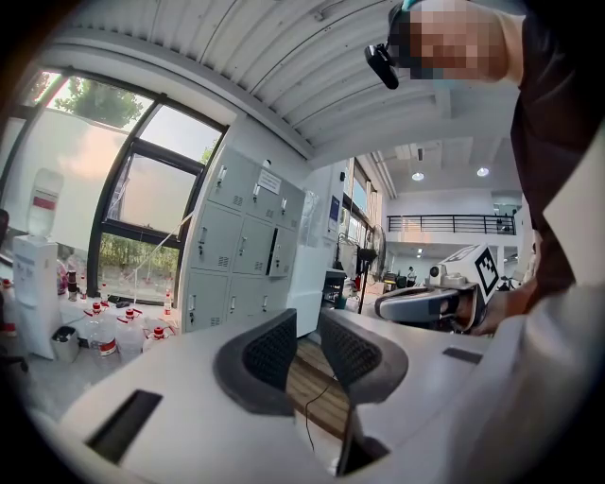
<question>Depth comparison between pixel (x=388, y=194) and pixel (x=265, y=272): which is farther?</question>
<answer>Pixel (x=388, y=194), I'd say.</answer>
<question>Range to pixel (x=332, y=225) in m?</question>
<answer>2.71 m, roughly.</answer>
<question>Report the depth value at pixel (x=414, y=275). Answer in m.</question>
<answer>Approximately 5.52 m.</answer>
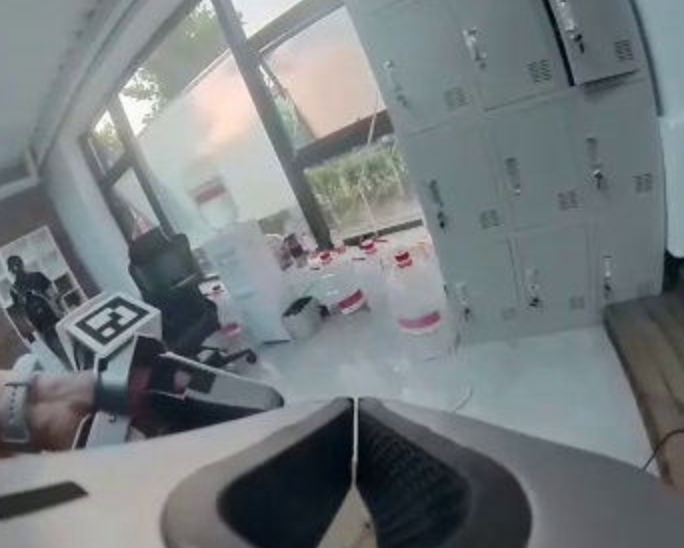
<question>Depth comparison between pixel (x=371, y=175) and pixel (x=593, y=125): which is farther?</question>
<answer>Pixel (x=371, y=175), I'd say.</answer>
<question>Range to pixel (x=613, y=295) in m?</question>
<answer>0.97 m, roughly.</answer>
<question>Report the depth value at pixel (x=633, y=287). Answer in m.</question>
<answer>Approximately 0.92 m.</answer>
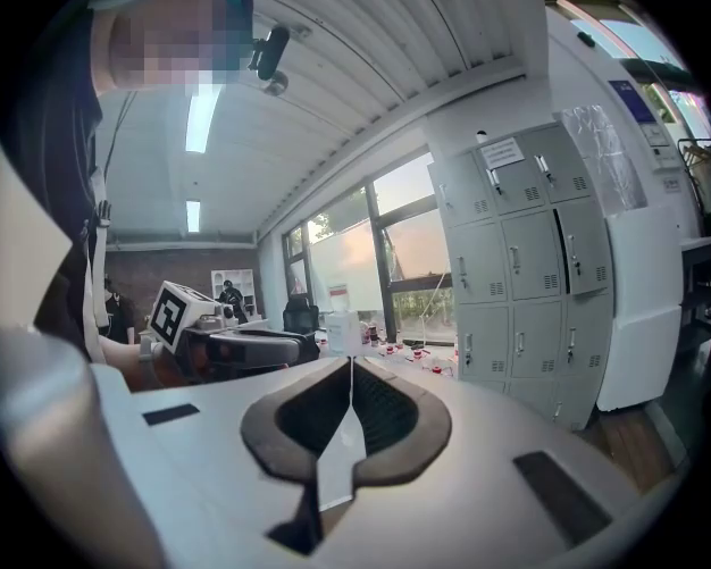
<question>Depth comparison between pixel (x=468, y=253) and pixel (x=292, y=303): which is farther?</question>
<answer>Pixel (x=292, y=303), I'd say.</answer>
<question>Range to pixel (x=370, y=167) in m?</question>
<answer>1.93 m, roughly.</answer>
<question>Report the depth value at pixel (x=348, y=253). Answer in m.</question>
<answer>Approximately 2.56 m.</answer>
